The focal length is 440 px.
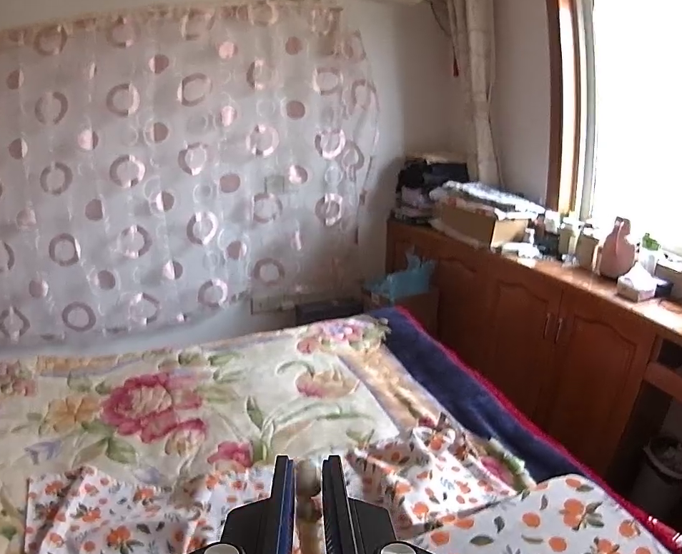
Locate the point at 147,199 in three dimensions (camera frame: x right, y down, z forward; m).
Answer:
(-0.844, -0.374, 1.808)

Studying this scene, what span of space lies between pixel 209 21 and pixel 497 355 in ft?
6.33

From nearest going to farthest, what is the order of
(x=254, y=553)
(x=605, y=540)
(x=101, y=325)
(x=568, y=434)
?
(x=254, y=553)
(x=605, y=540)
(x=568, y=434)
(x=101, y=325)

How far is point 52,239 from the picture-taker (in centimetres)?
163.9

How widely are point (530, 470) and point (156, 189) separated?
69.88 inches

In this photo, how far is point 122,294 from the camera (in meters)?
1.85

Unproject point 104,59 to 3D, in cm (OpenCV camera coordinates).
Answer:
(-97.8, -99.9, 154.4)

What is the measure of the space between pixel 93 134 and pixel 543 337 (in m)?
1.99

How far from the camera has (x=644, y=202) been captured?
1.56m

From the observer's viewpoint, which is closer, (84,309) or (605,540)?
(605,540)

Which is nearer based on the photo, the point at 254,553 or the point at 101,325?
the point at 254,553

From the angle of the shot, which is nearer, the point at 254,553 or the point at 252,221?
the point at 254,553

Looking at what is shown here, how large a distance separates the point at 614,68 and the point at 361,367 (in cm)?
177.7

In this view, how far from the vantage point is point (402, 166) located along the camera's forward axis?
2329 millimetres

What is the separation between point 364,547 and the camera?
77mm

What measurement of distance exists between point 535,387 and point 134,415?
4.577 feet

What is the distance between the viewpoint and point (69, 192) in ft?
5.35

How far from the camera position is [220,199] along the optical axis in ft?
6.43

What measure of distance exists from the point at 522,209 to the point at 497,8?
113.5 cm

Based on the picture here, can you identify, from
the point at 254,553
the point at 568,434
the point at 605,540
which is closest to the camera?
the point at 254,553

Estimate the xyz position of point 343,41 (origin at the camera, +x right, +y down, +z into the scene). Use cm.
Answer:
(3.2, -119.1, 198.6)

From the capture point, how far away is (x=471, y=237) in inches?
73.10

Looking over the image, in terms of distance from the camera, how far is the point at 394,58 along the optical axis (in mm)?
2132
